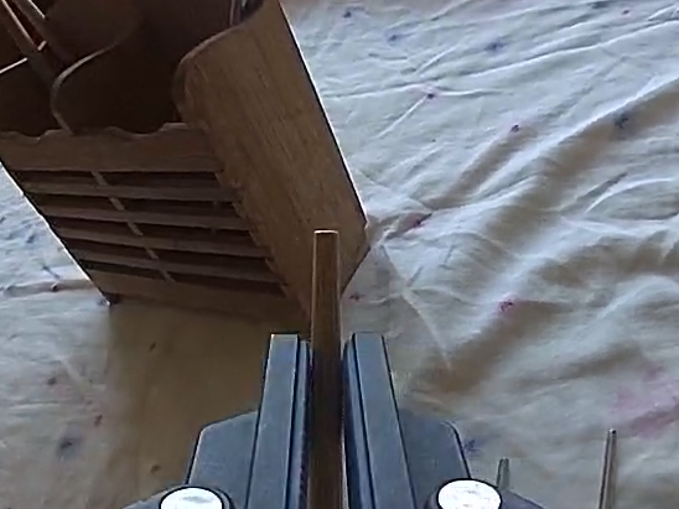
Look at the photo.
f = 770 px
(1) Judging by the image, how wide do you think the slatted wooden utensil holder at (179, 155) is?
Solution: 15.8cm
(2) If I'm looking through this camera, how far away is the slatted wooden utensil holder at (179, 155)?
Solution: 28.4cm
